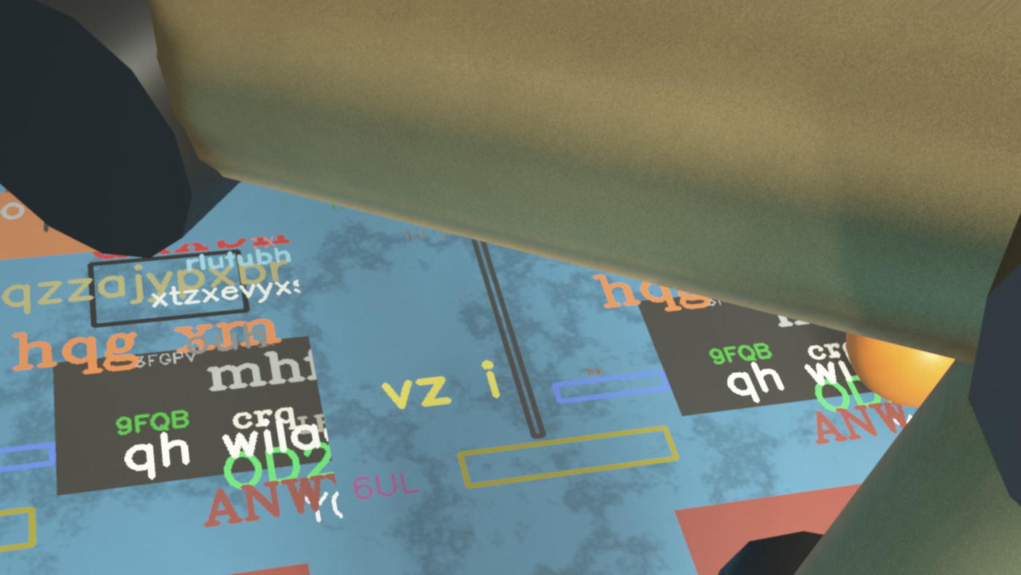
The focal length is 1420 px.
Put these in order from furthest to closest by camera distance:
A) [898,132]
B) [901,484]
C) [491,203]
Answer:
[491,203], [901,484], [898,132]

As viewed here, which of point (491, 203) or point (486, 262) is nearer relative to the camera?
point (491, 203)

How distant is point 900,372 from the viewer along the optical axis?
27.05 inches

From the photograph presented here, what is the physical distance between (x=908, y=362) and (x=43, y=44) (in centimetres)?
43.6

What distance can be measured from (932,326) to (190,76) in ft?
0.75

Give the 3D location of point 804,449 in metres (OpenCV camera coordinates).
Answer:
(0.145, 0.080, 0.698)

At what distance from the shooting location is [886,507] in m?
0.31

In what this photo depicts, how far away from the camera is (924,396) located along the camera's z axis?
693 millimetres

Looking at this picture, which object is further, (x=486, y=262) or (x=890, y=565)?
(x=486, y=262)

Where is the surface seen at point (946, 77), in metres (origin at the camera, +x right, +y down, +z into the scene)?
(0.077, -0.037, 0.252)

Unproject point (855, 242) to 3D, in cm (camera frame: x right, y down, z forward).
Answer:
(6.5, -0.8, 26.5)

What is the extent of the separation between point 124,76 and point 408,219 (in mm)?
98

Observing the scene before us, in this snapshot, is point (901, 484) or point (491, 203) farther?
point (491, 203)

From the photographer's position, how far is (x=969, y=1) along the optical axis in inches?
10.30

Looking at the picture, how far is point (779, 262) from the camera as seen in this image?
28.2cm

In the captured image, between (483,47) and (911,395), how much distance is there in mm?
433

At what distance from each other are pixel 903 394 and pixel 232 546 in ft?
1.08

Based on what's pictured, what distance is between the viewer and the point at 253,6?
1.269ft

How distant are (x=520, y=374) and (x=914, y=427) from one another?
40.8 cm

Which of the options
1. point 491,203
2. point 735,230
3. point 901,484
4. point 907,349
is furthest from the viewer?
point 907,349

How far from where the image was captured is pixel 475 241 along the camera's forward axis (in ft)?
2.53

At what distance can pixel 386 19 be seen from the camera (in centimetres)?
35.1

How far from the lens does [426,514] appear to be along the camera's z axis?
0.65 meters
